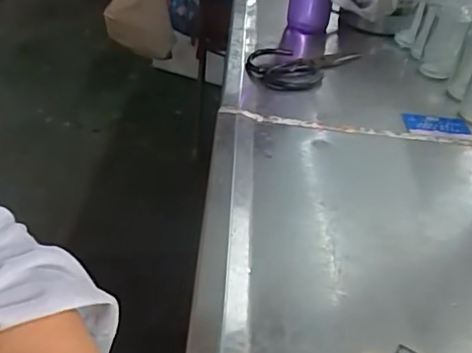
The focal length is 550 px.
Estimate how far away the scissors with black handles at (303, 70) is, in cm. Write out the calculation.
Edge pixels: (252, 52), (358, 59)
Physical size ~ 15.6 cm
Size in pixels = sqrt((358 - 252)**2 + (59 - 52)**2) = 106 px
Distance from the camera = focal length * physical size / size in pixels = 550 * 15.6 / 106 = 80.9 cm
